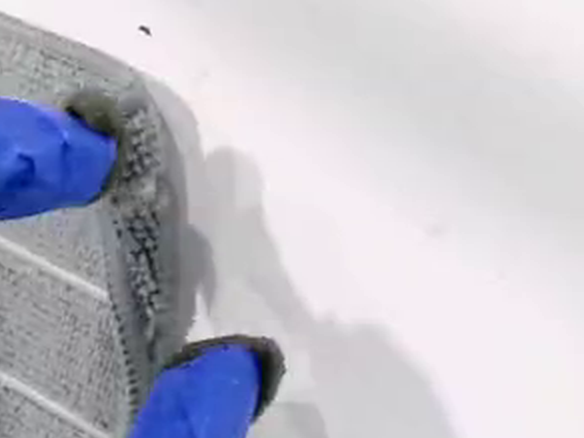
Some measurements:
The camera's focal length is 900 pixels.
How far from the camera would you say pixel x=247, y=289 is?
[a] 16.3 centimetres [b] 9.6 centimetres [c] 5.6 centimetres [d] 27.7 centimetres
a
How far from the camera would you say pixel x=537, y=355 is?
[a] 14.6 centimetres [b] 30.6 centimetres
a
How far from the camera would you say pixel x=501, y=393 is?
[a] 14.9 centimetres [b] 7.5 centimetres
a
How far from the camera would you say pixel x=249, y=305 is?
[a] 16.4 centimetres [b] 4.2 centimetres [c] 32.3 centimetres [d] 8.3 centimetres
a
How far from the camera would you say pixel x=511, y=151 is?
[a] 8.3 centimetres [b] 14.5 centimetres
b
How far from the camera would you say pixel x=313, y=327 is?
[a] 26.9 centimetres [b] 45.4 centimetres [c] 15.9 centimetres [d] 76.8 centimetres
c
